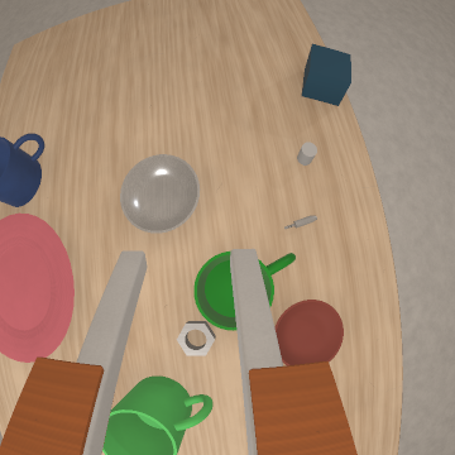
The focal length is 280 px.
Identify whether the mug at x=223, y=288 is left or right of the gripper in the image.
right
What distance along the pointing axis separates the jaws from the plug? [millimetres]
201
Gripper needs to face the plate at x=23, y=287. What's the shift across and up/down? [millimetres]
left: 268, then down: 181
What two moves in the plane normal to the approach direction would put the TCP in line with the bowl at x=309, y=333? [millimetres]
right: 128, then down: 198
